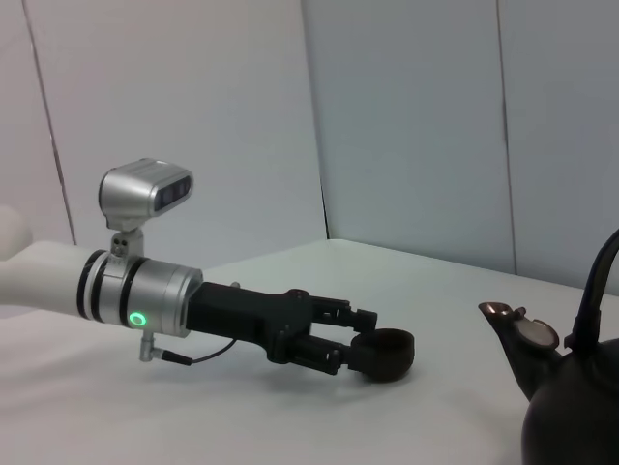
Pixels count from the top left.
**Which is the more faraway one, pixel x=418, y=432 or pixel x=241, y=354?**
Pixel x=241, y=354.

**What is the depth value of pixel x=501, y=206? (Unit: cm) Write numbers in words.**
Seventy centimetres.

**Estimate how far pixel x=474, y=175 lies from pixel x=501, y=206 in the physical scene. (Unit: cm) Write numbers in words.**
Five centimetres.

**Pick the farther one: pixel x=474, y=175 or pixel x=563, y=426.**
Pixel x=474, y=175.

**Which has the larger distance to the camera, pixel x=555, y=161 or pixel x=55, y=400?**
Pixel x=555, y=161.

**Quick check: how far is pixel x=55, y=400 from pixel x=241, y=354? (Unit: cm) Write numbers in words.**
Sixteen centimetres.

